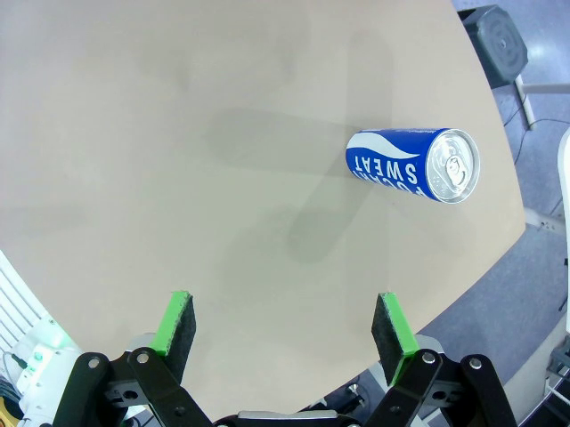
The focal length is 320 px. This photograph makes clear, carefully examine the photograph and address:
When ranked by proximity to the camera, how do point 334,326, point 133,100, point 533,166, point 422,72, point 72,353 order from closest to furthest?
point 133,100 → point 422,72 → point 334,326 → point 72,353 → point 533,166

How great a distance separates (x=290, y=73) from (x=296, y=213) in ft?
0.45

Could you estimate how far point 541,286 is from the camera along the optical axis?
5.911ft

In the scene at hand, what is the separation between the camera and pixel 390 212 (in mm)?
341

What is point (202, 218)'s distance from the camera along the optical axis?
295 mm

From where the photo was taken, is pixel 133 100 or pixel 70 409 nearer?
pixel 70 409

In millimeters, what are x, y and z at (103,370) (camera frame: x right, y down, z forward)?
(-56, 46, 80)

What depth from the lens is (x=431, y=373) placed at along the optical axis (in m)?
0.08

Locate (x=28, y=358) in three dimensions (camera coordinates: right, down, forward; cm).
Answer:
(-43.5, 23.4, 37.5)

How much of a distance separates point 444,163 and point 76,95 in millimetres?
314

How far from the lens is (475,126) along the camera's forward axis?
13.53 inches

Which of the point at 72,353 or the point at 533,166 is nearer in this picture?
the point at 72,353

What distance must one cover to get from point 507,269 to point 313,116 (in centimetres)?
191.9

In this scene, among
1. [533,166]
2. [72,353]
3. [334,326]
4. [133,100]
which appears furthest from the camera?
[533,166]

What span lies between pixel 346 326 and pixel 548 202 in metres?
2.08

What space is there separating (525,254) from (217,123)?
7.007ft

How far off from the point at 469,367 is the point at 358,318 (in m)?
0.29

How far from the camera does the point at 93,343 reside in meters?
0.29

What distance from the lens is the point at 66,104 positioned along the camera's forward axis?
23.6 cm

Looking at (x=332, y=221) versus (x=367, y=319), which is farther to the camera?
(x=367, y=319)

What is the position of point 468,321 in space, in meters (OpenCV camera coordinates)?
(1.086, 0.604, 1.638)

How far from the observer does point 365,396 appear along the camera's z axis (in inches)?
60.74

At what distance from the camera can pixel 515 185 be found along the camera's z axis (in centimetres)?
38.4
